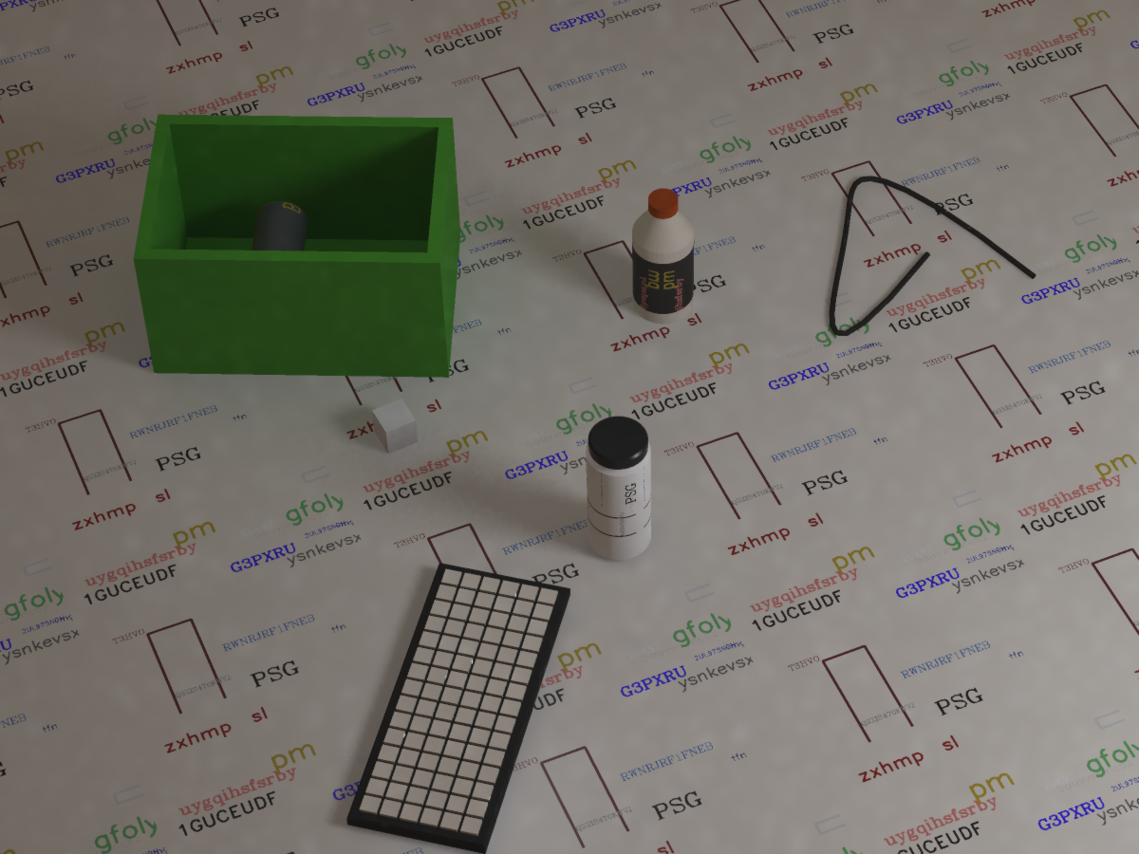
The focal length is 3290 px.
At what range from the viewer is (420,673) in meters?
3.069

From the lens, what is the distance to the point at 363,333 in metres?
3.280

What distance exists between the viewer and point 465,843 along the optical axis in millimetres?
2953

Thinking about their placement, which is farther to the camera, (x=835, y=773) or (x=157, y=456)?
(x=157, y=456)

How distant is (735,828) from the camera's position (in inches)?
116.97

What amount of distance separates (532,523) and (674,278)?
0.304m

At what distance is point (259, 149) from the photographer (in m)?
3.351

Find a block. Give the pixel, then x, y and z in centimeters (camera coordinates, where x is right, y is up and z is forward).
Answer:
[395, 426], at (-17.2, 0.0, 324.3)

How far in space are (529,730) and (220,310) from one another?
21.52 inches

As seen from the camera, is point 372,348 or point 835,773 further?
point 372,348

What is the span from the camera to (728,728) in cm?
304.2

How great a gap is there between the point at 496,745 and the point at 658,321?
554 millimetres

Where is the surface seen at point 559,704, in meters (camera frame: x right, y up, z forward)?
(-0.009, -0.259, 3.063)

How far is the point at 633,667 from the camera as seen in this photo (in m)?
3.089

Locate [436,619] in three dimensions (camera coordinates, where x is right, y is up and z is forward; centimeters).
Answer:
(-12.6, -18.2, 310.9)

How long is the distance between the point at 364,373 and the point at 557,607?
1.194 feet

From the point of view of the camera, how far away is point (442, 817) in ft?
9.741
